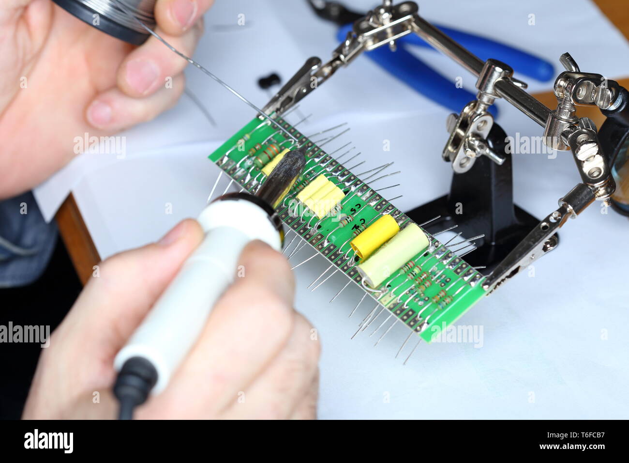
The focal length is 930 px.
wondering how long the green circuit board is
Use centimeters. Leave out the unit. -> 12.5
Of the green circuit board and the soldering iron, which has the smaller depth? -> soldering iron
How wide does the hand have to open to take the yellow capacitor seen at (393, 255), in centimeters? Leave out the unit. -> 1.1
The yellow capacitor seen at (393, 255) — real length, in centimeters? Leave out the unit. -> 3.0
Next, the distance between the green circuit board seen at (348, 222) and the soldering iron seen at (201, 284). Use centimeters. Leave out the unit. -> 12.5
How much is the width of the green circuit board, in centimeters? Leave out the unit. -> 3.6
